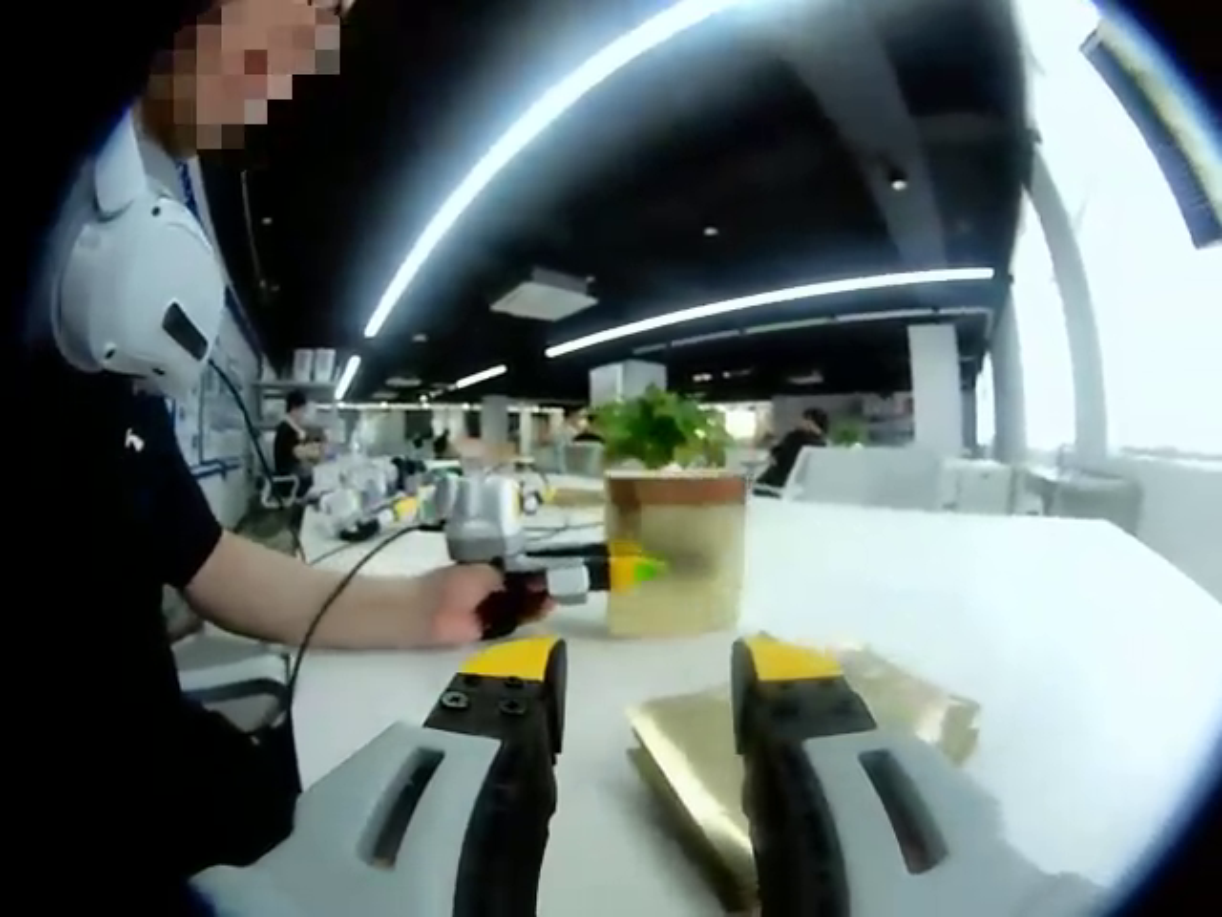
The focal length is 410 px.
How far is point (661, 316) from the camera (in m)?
4.643
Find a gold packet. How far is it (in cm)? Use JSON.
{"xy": [699, 751], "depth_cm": 14.4}
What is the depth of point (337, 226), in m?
2.264
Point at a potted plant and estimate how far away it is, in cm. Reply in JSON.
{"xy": [659, 425], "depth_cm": 98.1}
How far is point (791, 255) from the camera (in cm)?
333.0
